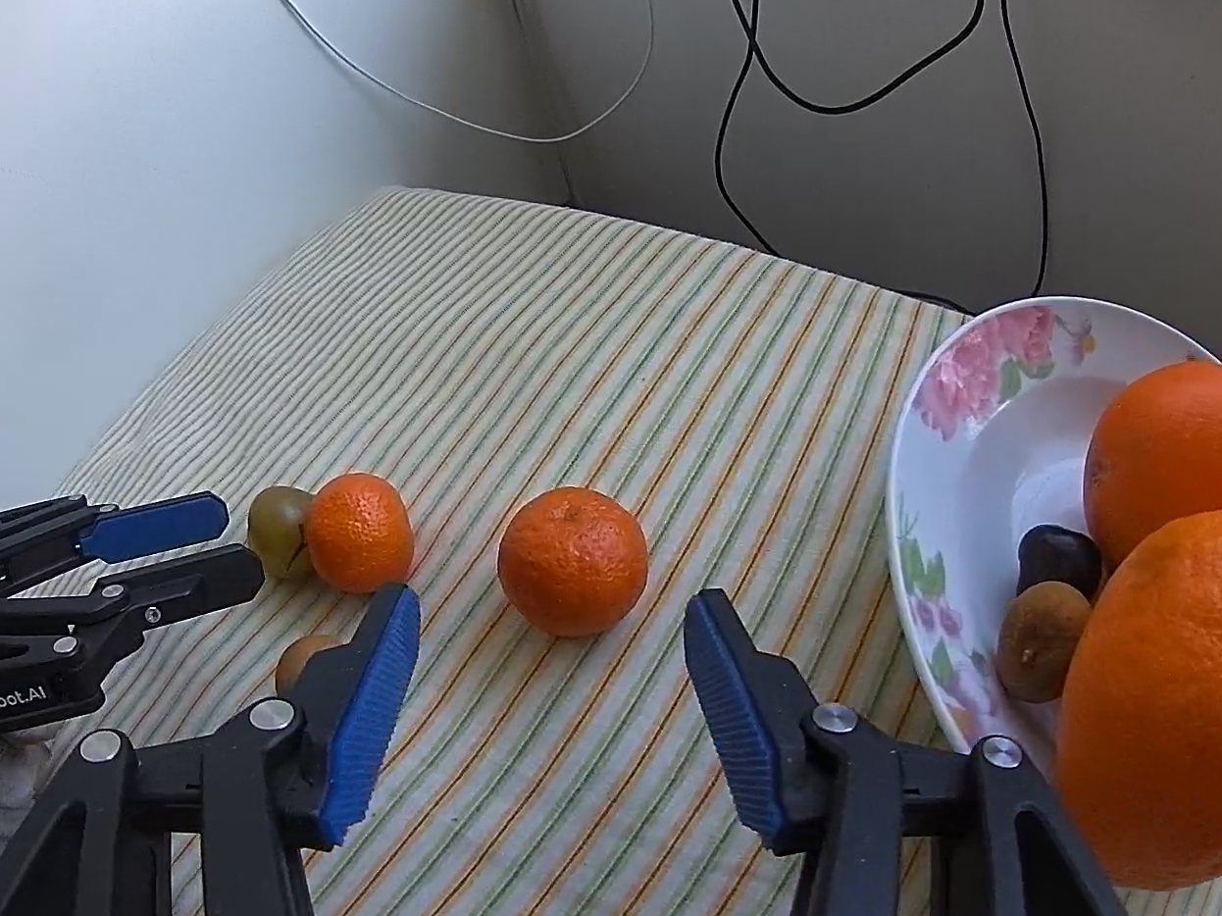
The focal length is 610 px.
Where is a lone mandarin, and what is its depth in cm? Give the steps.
Position in the image: (572, 560)
Endpoints: (521, 508), (627, 614)
Apparent size = sqrt((627 - 521)^2 + (614 - 508)^2) = 150 px
Real size ≈ 3.8 cm
Depth = focal length * real size / apparent size = 610 * 3.8 / 150 = 15.5 cm
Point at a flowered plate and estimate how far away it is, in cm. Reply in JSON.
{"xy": [974, 377], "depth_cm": 14.4}
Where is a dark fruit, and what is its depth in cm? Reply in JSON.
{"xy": [1057, 560], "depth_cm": 10.7}
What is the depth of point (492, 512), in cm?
19.4
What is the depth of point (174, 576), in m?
0.149
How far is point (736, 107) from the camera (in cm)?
37.7
